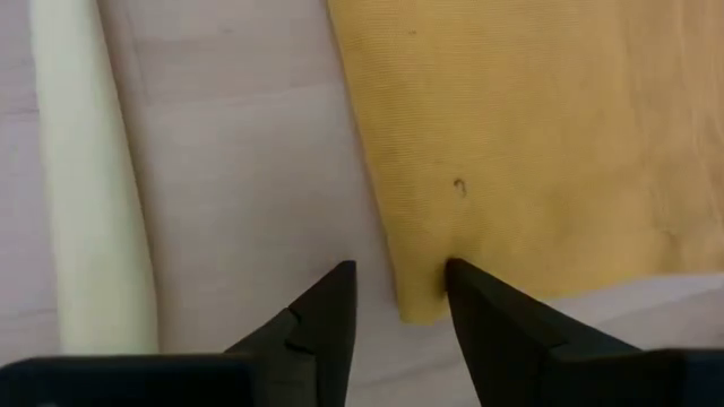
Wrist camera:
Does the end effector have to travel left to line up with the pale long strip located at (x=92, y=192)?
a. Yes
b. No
a

